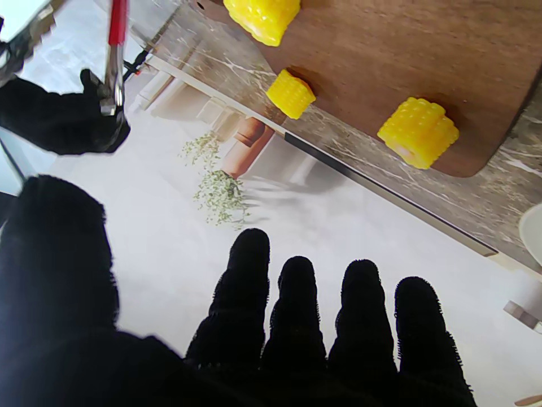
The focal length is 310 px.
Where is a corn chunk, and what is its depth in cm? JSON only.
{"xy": [417, 133], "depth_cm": 21.2}
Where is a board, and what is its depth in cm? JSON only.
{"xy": [457, 54], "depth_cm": 16.8}
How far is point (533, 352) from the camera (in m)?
0.451
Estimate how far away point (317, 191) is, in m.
0.680
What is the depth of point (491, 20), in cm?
13.8
